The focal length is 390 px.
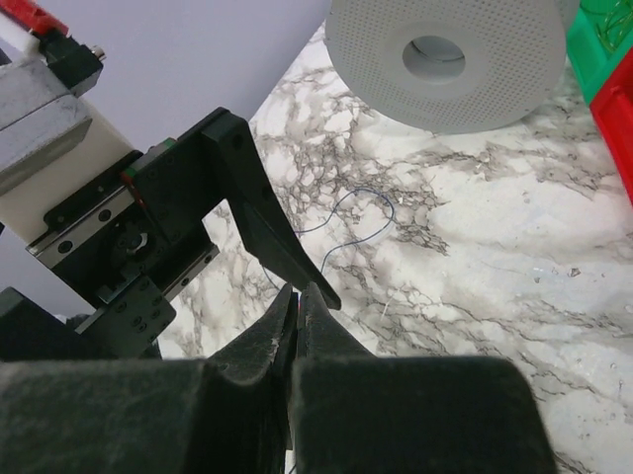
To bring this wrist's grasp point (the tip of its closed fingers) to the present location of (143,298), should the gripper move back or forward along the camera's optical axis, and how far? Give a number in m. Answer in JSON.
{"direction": "forward", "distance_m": 0.053}

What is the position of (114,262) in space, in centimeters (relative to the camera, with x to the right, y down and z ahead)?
(-10.0, 1.1, 18.8)

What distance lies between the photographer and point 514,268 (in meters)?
0.315

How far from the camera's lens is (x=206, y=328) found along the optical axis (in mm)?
561

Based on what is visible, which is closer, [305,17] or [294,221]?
[294,221]

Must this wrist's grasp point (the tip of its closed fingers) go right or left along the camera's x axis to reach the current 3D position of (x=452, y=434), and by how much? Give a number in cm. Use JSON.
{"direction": "right", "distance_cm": 1.6}

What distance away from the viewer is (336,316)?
0.413m

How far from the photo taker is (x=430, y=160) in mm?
422

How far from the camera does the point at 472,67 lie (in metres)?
0.324

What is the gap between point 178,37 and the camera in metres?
0.699

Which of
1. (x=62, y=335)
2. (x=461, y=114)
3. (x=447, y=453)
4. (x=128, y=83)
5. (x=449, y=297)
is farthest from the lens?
(x=128, y=83)

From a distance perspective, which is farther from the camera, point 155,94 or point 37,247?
point 155,94

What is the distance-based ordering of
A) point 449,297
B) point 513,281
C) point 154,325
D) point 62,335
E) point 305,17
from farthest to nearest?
point 305,17 > point 449,297 > point 513,281 > point 154,325 > point 62,335

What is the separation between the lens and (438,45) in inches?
13.35

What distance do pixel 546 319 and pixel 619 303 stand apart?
0.046m

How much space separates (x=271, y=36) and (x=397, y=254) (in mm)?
597

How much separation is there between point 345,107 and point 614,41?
0.337 meters

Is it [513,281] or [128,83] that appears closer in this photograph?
[513,281]

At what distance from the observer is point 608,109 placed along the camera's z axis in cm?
28.1

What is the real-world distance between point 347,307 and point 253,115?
1.856ft

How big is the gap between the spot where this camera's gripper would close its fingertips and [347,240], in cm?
30.6

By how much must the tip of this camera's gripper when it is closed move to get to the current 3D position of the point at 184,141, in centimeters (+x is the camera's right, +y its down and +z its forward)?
(-5.7, -6.5, 3.0)

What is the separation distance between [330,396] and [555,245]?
0.327 m

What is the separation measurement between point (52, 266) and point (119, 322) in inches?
1.89

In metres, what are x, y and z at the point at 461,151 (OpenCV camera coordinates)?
(0.147, -0.092, 0.400)

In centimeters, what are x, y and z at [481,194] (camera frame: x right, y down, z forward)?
(15.2, -4.3, 36.4)

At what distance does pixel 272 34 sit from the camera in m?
0.775
